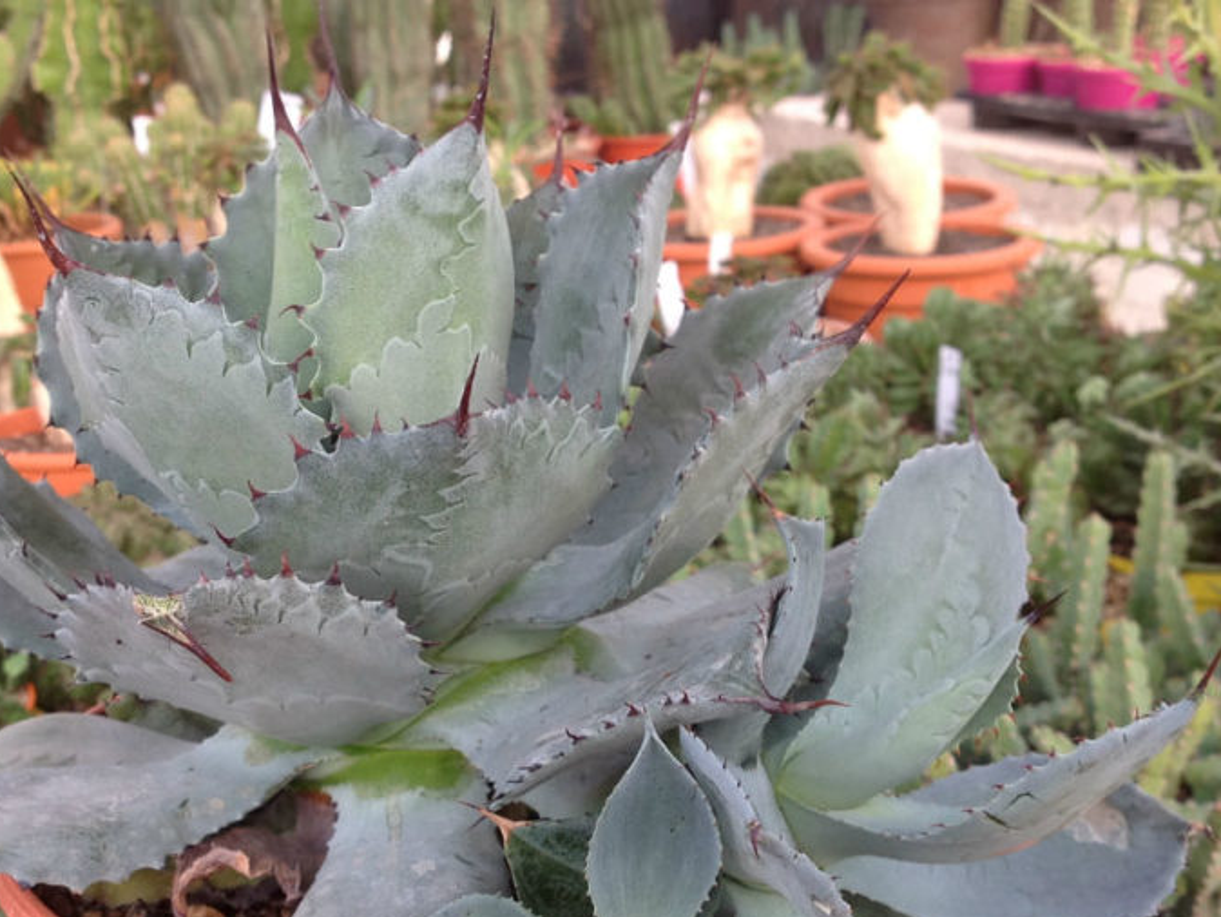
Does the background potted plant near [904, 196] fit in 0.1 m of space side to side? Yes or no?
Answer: No
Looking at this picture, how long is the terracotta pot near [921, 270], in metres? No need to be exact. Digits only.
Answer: 0.2
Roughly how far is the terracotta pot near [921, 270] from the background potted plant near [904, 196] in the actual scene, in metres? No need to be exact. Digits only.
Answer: 0.1
